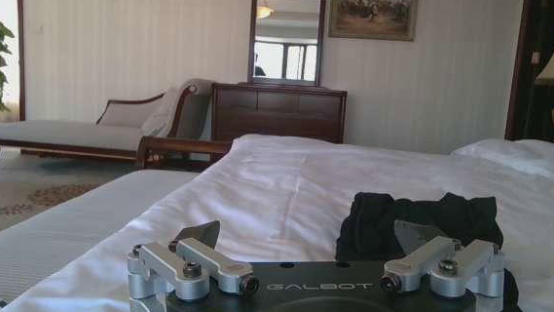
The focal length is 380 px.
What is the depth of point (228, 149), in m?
1.79
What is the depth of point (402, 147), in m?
3.66
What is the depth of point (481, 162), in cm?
154.5
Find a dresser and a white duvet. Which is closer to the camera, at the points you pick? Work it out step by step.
Dresser: pixel (247, 108), depth ≈ 324.9 cm
White duvet: pixel (279, 193), depth ≈ 85.7 cm
Depths: 85.7 < 324.9
Answer: white duvet
